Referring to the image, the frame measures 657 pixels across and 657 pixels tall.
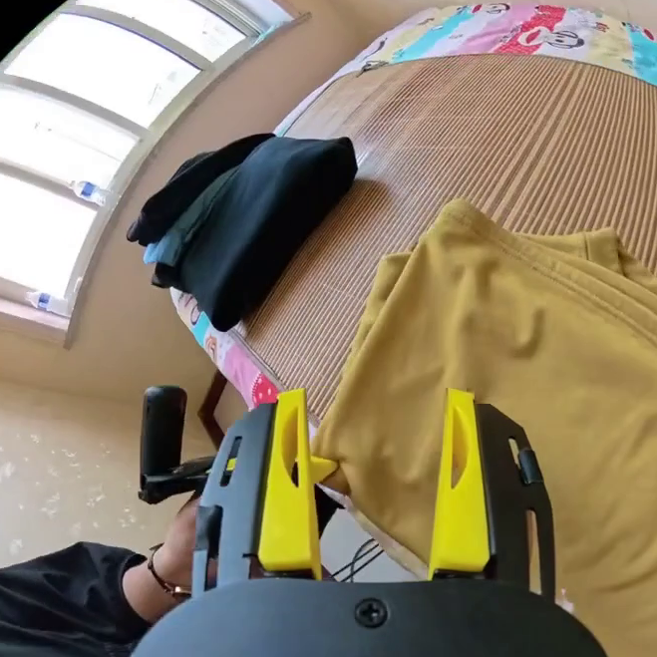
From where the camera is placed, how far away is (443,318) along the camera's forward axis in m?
0.22

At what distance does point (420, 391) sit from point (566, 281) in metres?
0.16

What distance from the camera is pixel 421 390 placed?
21.2 cm

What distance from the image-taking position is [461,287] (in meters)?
0.22

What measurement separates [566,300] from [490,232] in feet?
0.29

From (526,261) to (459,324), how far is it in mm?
88

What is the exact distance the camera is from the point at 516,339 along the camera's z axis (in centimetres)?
18.6

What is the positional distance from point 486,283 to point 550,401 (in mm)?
109

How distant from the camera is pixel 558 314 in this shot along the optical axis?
17.2 centimetres

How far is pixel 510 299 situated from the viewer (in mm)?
199

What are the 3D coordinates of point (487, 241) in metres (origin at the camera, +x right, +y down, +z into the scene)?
(0.136, -0.084, 0.224)

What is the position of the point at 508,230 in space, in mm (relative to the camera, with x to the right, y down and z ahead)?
(165, -102, 229)

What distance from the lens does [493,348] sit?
19.4cm

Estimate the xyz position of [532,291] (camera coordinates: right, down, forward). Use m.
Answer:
(0.163, -0.039, 0.192)

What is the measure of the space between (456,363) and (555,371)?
0.260 ft

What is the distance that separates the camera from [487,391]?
18.4 cm

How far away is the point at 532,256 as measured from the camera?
20.1cm
